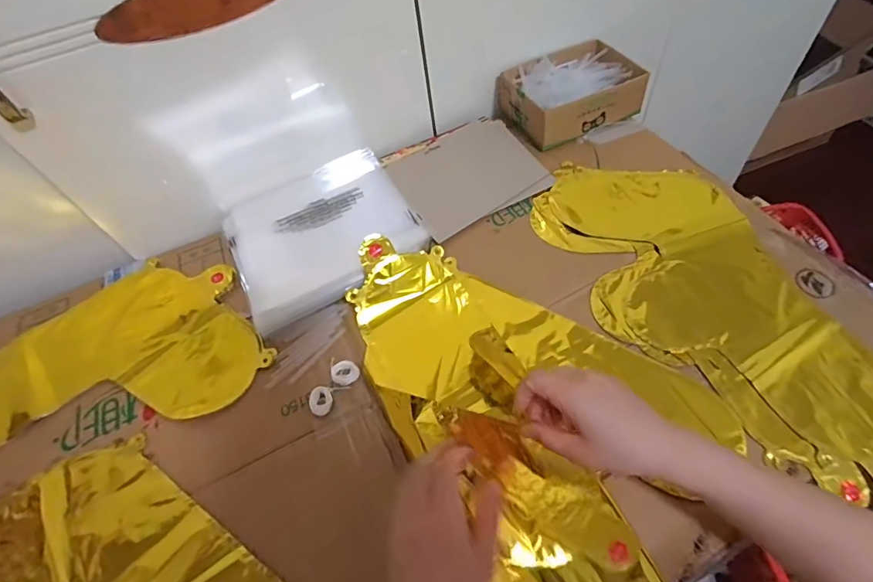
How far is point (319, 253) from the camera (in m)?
0.582
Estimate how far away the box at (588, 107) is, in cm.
69.1
